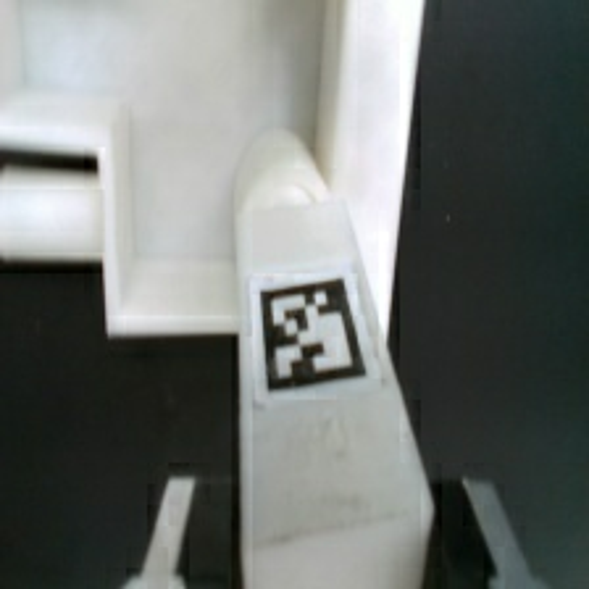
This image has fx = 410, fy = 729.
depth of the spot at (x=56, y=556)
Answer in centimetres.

The spot at (x=56, y=556) sits about 16.9 centimetres away.

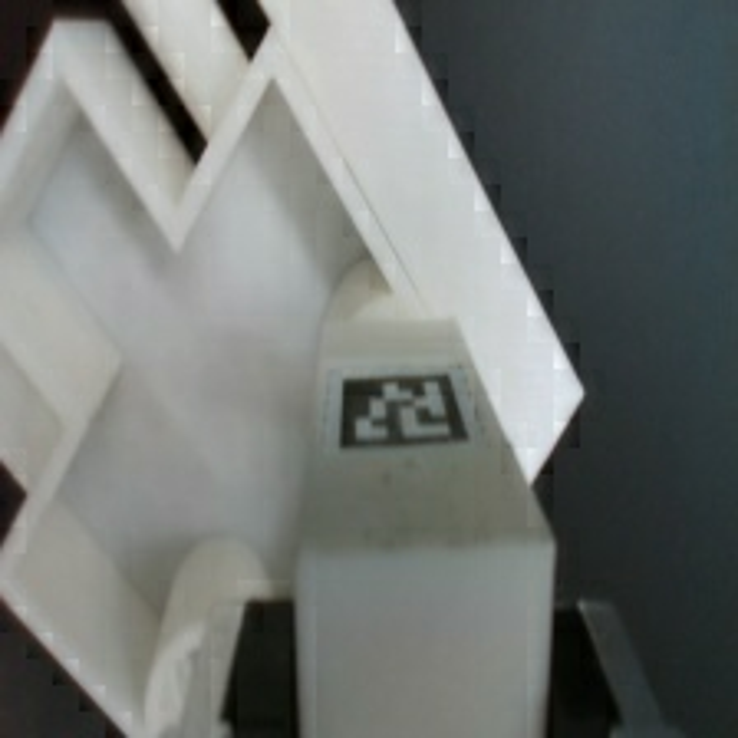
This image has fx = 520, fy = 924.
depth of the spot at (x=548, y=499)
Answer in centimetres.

The spot at (x=548, y=499) sits about 17.7 centimetres away.

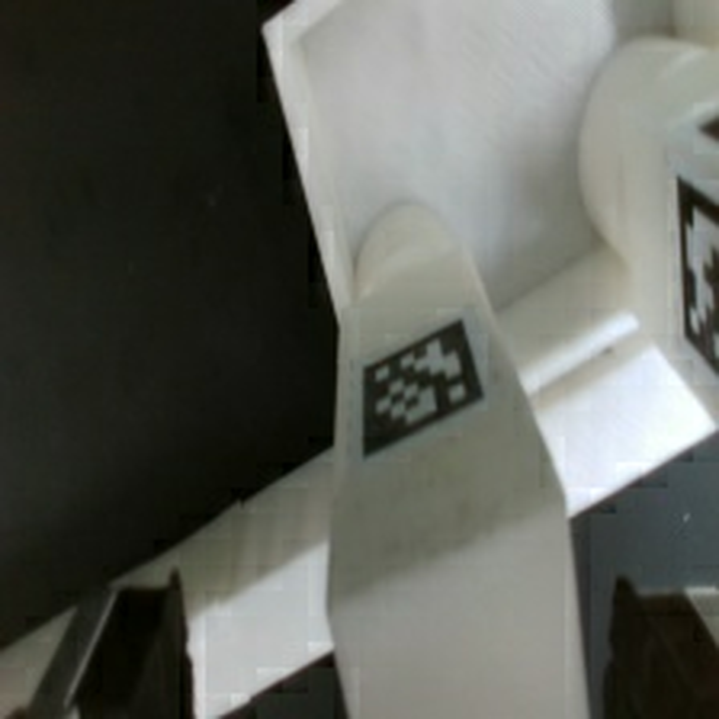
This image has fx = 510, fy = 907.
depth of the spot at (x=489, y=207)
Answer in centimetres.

The spot at (x=489, y=207) sits about 14.7 centimetres away.

